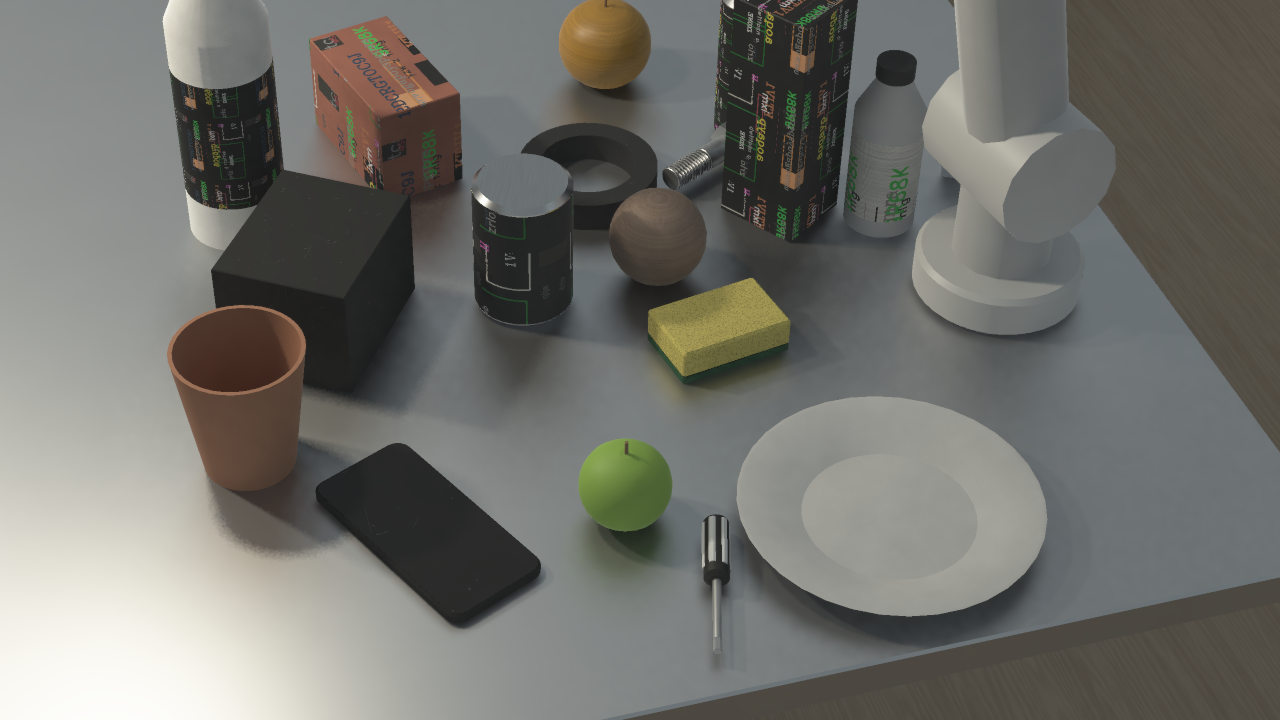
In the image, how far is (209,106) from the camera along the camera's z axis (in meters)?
1.632

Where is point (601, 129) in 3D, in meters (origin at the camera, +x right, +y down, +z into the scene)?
(-0.031, -0.187, 1.812)

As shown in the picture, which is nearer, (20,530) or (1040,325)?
(20,530)

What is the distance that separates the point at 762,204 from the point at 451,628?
47.6 cm

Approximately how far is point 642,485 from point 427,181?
41.8 cm

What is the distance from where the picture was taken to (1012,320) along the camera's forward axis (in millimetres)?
1654

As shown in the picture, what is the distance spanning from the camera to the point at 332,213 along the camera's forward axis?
1614 millimetres

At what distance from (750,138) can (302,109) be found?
0.398 m

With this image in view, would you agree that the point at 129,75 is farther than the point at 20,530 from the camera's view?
Yes

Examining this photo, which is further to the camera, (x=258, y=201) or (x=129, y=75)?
(x=129, y=75)

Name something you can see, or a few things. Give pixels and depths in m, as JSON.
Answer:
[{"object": "sponge", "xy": [718, 330], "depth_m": 1.620}, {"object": "cup", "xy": [249, 421], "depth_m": 1.471}]

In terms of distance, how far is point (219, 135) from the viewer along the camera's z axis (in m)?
1.648

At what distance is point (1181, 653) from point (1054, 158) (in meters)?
0.934

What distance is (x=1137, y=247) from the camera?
285.8 centimetres

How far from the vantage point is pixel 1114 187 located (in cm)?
295.3

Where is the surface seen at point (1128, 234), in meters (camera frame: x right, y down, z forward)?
(0.629, -0.162, 2.878)

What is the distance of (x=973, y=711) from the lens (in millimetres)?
2276

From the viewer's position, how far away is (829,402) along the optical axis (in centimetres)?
158.1
